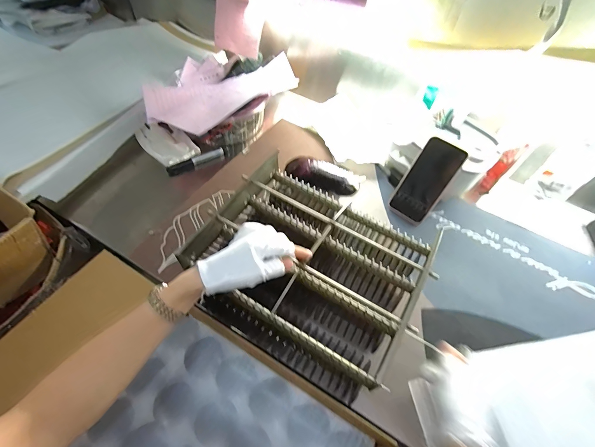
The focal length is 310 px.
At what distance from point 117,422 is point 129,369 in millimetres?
203

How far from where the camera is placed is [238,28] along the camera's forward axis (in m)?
0.732

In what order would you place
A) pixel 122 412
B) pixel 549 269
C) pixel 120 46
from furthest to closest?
pixel 120 46, pixel 549 269, pixel 122 412

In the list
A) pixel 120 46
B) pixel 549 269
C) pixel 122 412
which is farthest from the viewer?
pixel 120 46

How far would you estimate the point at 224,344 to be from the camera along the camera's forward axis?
526 millimetres

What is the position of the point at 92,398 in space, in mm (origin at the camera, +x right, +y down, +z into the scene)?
(-215, 183, 322)

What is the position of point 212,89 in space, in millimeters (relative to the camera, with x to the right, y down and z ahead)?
(-195, -308, 712)

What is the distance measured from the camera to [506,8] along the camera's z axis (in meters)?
0.522

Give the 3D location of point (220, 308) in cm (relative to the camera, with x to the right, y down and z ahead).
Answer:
(-11.6, 12.8, 46.2)

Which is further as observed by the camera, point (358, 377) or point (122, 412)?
point (122, 412)

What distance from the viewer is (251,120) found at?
0.741 metres

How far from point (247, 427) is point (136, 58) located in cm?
97.5

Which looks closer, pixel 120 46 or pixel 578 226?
pixel 578 226

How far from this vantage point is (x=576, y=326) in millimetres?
496

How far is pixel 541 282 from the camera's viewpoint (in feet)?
1.831

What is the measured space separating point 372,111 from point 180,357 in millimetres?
673

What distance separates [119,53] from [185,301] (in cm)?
83.8

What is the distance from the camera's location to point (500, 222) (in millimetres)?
631

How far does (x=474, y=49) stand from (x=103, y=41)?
3.021 ft

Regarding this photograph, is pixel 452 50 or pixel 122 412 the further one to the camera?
pixel 452 50

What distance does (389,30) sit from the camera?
643mm

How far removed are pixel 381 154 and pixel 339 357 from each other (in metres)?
0.528

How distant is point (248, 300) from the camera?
429mm
